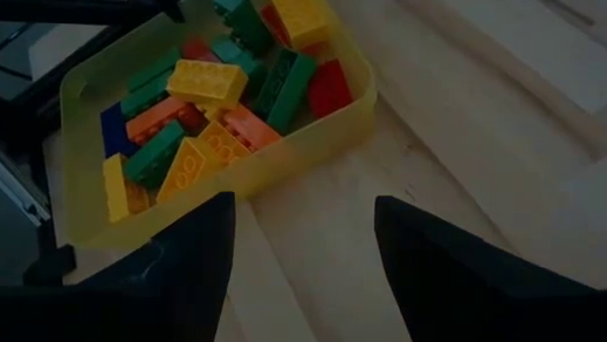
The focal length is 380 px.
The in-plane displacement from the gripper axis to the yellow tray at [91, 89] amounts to 19.2 cm left and 2.7 cm down.
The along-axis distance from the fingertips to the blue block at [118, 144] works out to 23.6 cm.
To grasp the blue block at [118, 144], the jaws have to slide left.
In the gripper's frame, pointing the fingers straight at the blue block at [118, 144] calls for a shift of 15.6 cm left and 7.1 cm down.
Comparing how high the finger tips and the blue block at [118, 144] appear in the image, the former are lower.
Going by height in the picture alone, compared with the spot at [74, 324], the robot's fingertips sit higher.
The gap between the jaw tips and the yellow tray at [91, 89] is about 33.6 cm.
